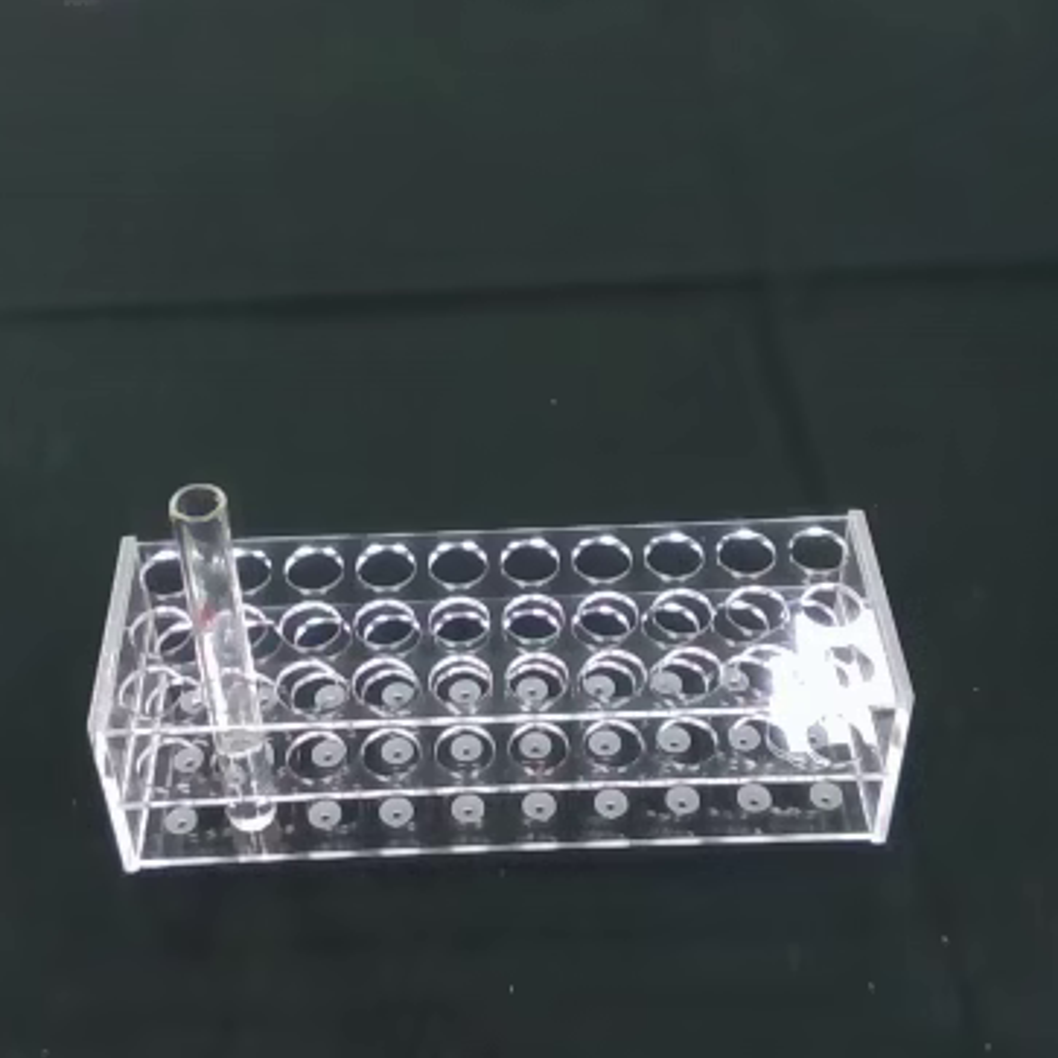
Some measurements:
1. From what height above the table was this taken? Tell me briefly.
It's 500 mm up.
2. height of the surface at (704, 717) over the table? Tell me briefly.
It's 43 mm up.
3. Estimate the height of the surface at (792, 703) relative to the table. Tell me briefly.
It's 45 mm up.
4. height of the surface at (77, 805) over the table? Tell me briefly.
It's 0 mm up.
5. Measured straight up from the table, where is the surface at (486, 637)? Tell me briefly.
Its height is 55 mm.
